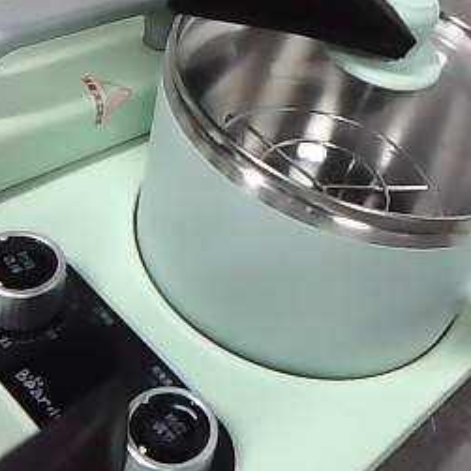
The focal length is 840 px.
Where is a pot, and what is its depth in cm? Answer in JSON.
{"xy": [325, 207], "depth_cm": 27.7}
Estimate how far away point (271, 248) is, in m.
0.293
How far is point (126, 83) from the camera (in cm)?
38.6
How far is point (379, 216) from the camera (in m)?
0.278
